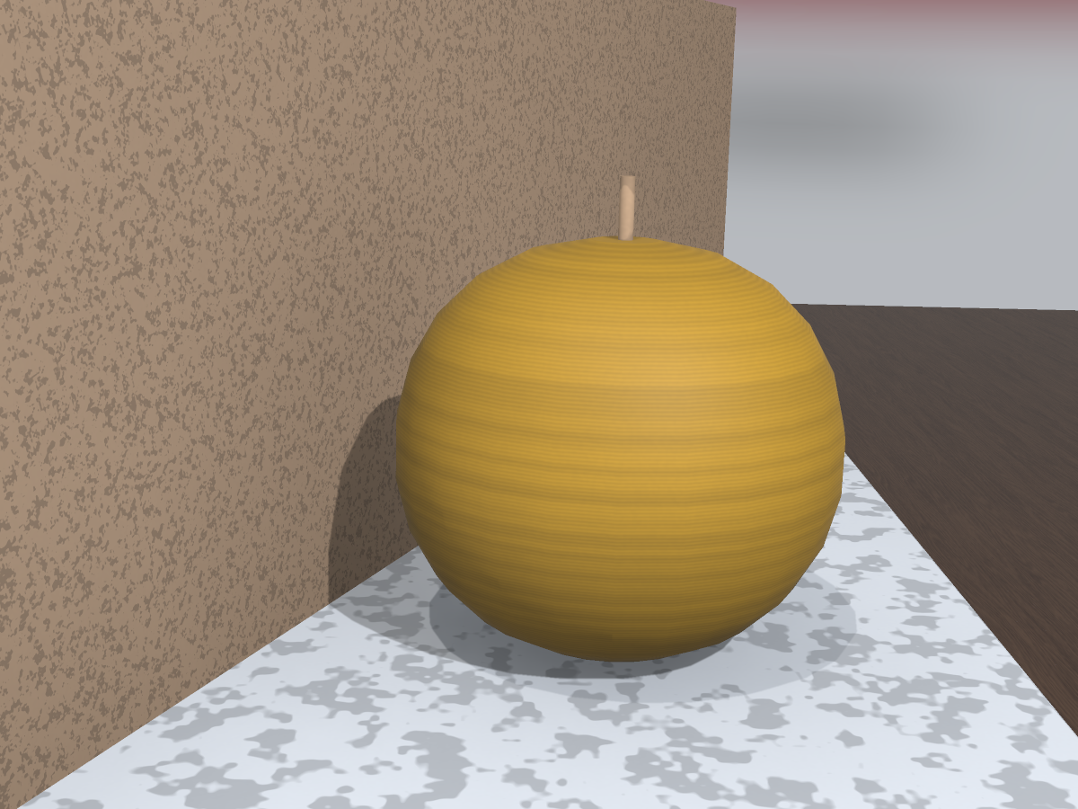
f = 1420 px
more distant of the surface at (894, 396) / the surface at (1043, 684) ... surface at (894, 396)
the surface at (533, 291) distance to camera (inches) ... 8
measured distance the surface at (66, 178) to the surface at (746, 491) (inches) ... 4
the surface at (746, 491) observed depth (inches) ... 8
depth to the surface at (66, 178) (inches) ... 7
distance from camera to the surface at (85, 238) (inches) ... 7
